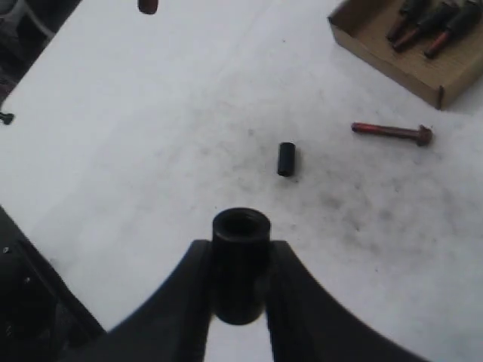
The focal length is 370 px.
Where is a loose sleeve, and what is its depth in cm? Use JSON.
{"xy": [287, 160], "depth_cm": 39.5}
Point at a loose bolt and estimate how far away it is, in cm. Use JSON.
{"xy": [391, 133], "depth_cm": 36.6}
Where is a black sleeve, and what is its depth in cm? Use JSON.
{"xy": [239, 227], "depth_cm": 11.4}
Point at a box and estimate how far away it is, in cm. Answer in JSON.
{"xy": [385, 64], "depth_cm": 38.0}
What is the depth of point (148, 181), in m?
0.483
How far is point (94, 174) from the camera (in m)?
0.528
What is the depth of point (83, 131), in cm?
57.4
